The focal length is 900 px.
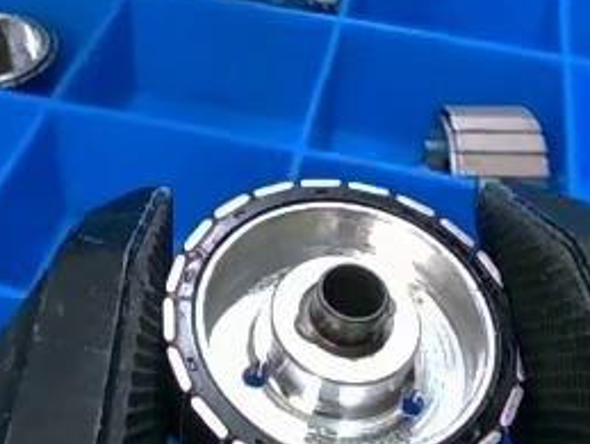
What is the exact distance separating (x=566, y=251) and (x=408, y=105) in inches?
5.25

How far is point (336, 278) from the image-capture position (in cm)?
8.4

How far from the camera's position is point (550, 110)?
0.20 meters

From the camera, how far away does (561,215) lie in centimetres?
8.7

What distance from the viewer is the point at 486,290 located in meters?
0.09

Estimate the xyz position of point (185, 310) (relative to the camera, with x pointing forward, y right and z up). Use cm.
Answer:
(8.4, -1.0, -0.8)

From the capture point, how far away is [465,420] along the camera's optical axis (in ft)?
0.27

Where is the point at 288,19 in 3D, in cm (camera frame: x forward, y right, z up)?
(20.8, -0.2, 4.8)

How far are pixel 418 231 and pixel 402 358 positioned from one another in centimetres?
1.7

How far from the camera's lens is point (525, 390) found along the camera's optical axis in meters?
0.09

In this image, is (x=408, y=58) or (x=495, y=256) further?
(x=408, y=58)

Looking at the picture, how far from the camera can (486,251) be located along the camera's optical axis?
3.96 inches

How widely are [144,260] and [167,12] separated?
0.465 ft

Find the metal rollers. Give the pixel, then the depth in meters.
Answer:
(338,372), 0.079 meters

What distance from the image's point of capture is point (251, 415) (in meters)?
0.08

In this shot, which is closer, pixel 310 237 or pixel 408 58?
pixel 310 237

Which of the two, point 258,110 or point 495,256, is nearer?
point 495,256

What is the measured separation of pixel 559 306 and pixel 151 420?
0.04m
